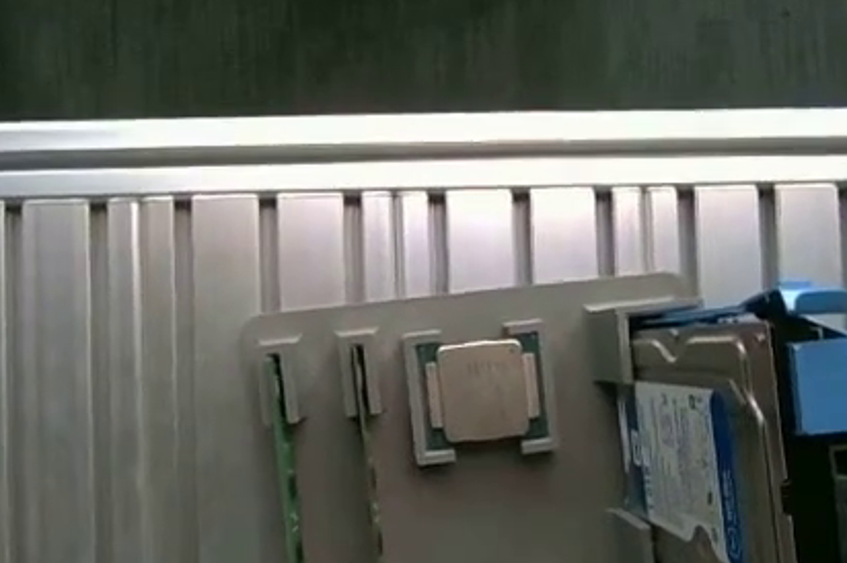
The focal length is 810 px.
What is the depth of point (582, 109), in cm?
125.7
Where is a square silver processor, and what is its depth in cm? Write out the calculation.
Position in the image: (484, 381)
Endpoints: (431, 395), (535, 387)
Apparent span = √((535 - 431)² + (395 - 387)²) = 104 px
True span ≈ 4.7 cm
Depth = focal length × true span / apparent span = 810 × 4.7 / 104 = 36.6 cm
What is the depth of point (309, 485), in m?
0.37
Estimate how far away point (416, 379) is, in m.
0.36
